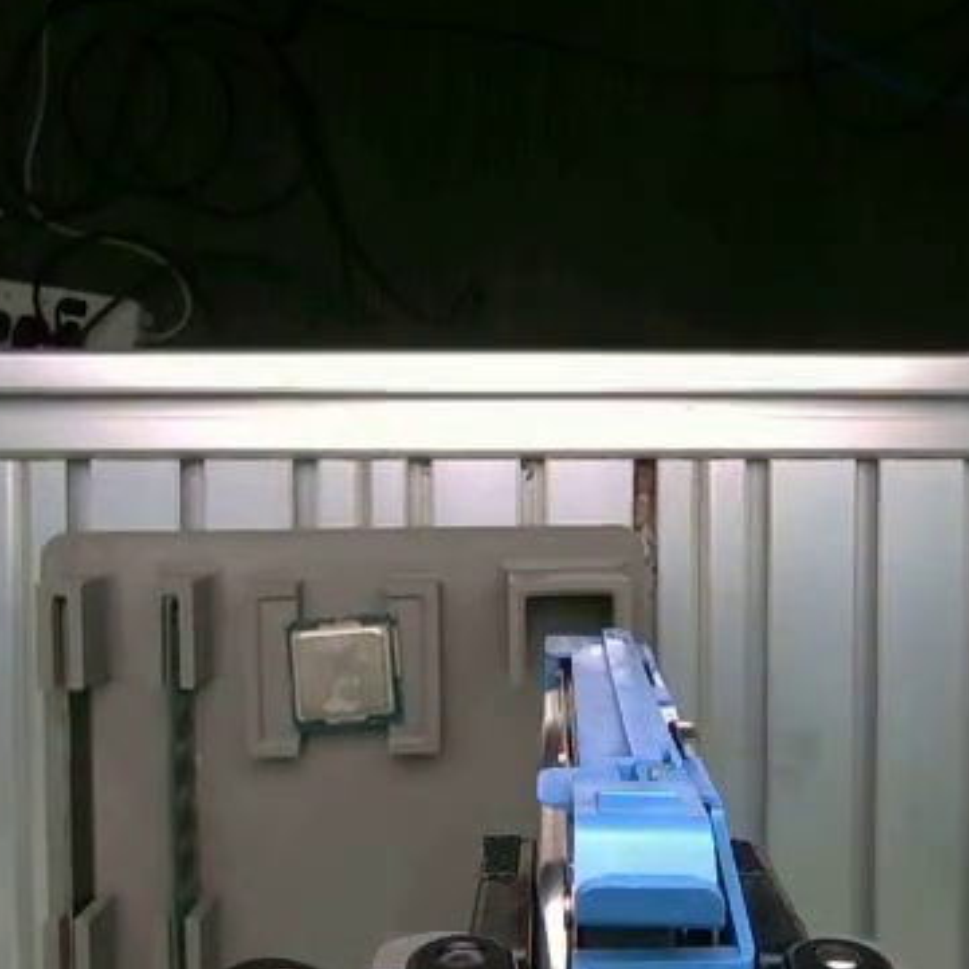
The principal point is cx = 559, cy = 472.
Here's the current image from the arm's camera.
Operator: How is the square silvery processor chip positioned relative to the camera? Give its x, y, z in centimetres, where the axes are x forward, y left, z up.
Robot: 35.5, 7.3, -6.2
